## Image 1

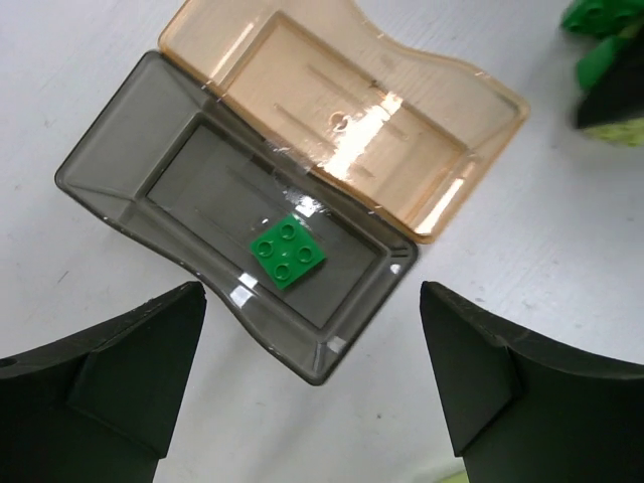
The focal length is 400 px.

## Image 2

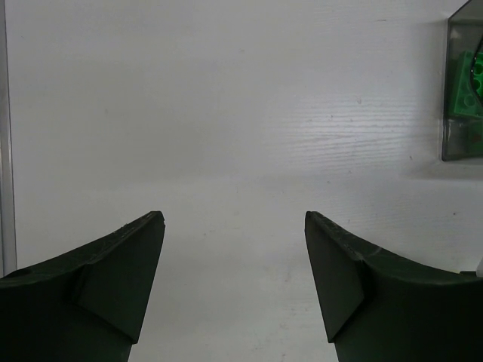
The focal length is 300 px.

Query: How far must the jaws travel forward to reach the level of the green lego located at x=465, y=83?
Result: roughly 183 mm
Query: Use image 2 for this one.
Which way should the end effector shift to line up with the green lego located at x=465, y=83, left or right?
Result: right
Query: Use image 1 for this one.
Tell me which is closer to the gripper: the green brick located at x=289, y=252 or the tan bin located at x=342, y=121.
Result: the green brick
